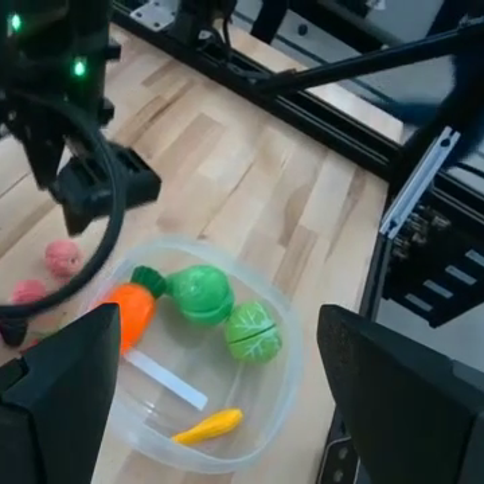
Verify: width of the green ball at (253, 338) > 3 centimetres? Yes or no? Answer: yes
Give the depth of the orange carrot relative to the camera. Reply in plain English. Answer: Looking through the camera, the orange carrot is about 34.5 centimetres away.
